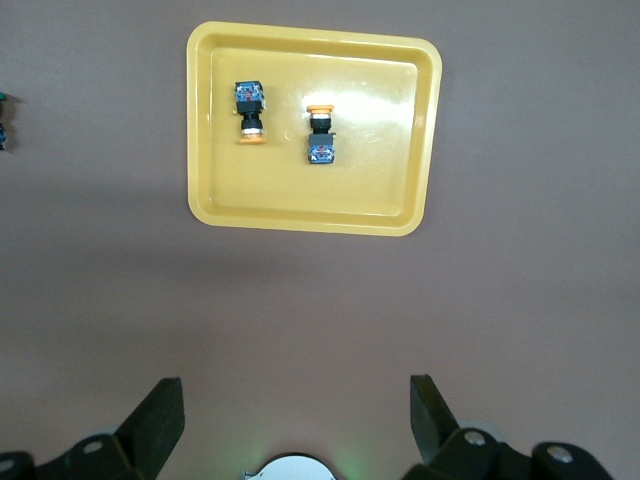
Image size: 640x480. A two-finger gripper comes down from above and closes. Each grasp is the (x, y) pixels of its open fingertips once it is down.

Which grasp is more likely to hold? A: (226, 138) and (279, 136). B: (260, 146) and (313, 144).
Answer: A

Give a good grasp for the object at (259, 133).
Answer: [[232, 114], [272, 112]]

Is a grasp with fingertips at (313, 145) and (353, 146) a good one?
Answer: No

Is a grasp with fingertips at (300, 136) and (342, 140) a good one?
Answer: Yes

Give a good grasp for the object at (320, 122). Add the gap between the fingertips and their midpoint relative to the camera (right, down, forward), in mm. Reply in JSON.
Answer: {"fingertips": [[301, 134], [341, 134]], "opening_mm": 55, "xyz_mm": [-1, -150, 539]}

